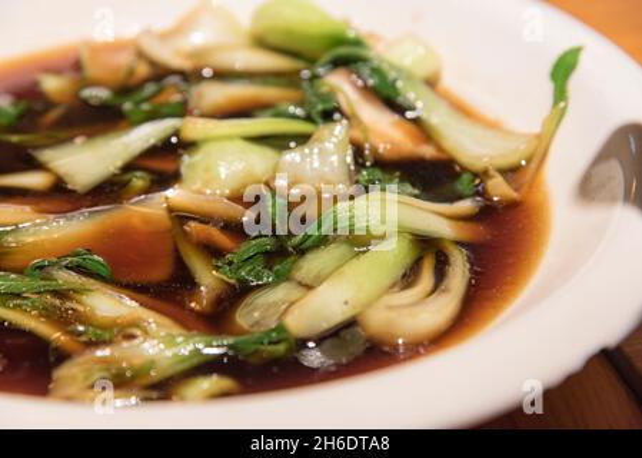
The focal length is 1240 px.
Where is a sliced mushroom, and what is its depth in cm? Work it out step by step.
Pixel: (379, 123)
Opposite edges: (326, 76), (445, 159)
Span in the image = √((445 - 326)² + (159 - 76)²) = 145 px
Actual span ≈ 6.3 cm
Depth = focal length · actual span / span in the image = 1240 · 6.3 / 145 = 53.9 cm
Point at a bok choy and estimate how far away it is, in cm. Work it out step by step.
Pixel: (159, 358)
Opposite edges: (53, 378), (290, 338)
Span in the image = √((290 - 53)² + (378 - 338)²) = 240 px
Actual span ≈ 7.9 cm
Depth = focal length · actual span / span in the image = 1240 · 7.9 / 240 = 40.8 cm
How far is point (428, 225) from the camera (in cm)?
45.6
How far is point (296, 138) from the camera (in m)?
0.533
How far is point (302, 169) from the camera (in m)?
0.496
